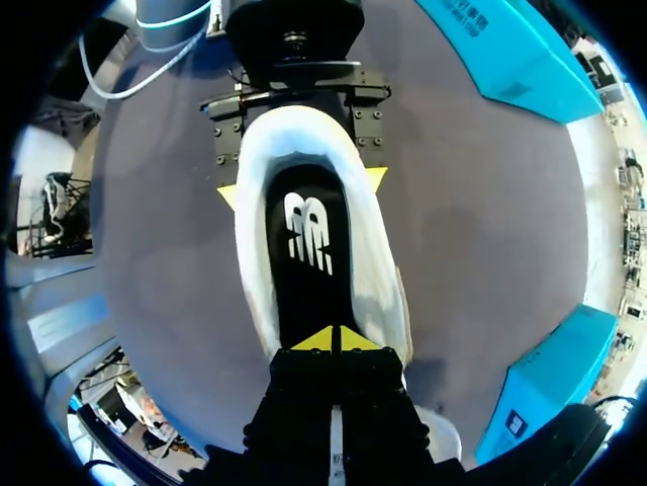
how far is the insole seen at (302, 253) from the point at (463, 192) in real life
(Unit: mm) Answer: 176
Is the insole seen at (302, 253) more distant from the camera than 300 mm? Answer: no
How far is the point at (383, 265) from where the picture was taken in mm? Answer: 110
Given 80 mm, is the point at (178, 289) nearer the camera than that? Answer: no
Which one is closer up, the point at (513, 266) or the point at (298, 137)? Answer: point at (298, 137)
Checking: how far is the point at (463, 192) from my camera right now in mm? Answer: 193
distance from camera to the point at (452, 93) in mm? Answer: 181
